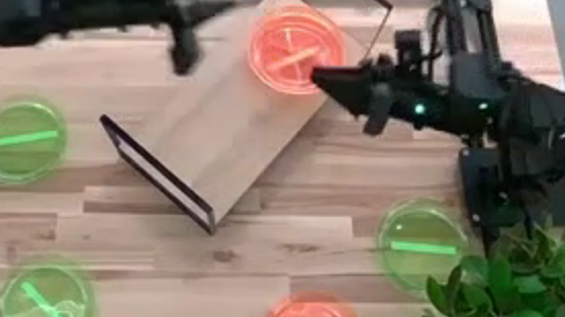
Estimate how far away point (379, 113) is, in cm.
72.7
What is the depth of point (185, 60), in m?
0.719
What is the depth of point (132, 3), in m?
0.720
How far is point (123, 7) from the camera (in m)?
0.724
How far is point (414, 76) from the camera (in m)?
0.773
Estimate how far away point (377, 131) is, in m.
0.733
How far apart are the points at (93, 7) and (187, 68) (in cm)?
12.5
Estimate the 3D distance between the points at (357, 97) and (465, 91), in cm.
13.2
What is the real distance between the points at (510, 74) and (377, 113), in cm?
14.7
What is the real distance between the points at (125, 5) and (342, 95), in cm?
28.7
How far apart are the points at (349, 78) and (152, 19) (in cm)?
24.7
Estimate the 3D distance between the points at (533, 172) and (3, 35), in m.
0.707
